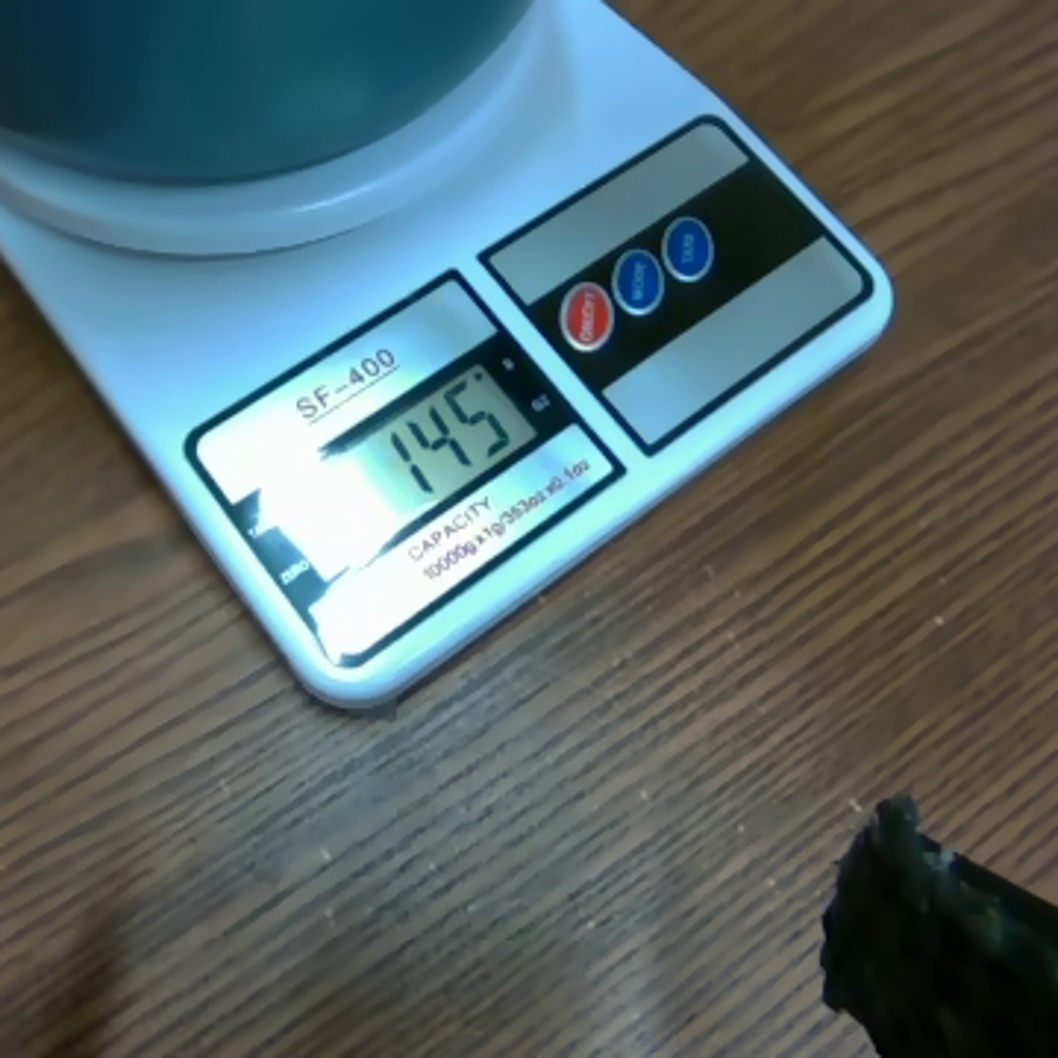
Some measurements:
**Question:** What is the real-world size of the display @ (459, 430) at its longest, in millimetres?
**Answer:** Approx. 32 millimeters

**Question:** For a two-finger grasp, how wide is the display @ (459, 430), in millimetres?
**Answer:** Approx. 19 millimeters

